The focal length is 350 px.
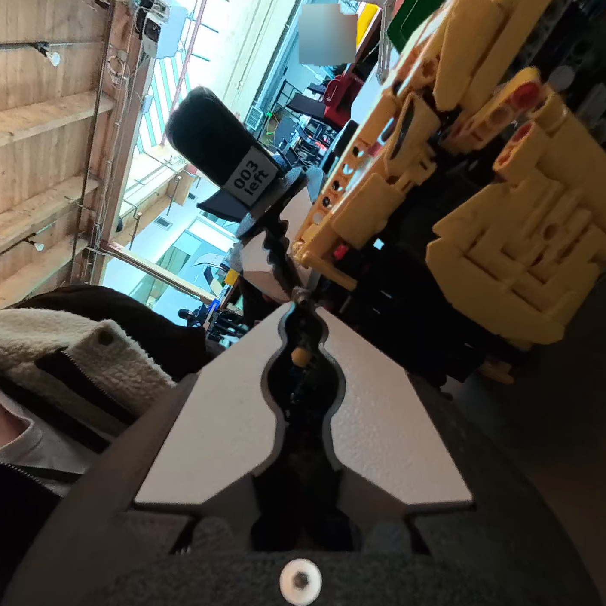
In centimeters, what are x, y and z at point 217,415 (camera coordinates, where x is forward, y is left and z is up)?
(8.0, 2.1, -2.8)

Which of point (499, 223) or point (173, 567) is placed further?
point (499, 223)

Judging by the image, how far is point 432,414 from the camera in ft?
0.260

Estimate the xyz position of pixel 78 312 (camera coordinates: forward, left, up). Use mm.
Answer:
(383, 246, -15)

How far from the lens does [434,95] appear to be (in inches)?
4.59

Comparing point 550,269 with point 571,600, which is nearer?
point 571,600

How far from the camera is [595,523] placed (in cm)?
10.6

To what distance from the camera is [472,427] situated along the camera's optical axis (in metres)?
0.076

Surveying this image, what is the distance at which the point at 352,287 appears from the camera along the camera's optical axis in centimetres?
14.3

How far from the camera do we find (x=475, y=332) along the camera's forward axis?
0.149 metres

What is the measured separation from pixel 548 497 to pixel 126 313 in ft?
1.349

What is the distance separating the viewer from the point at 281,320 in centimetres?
12.0

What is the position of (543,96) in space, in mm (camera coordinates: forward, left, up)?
(102, -65, 55)

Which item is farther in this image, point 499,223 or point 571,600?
point 499,223

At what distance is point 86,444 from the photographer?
0.308 meters

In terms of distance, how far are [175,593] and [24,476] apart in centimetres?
30.2

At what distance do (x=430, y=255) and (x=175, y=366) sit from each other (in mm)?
337

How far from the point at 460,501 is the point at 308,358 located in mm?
102

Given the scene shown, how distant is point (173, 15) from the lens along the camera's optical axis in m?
4.237

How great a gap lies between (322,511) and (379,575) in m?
0.189

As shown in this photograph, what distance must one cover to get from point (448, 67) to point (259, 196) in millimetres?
204
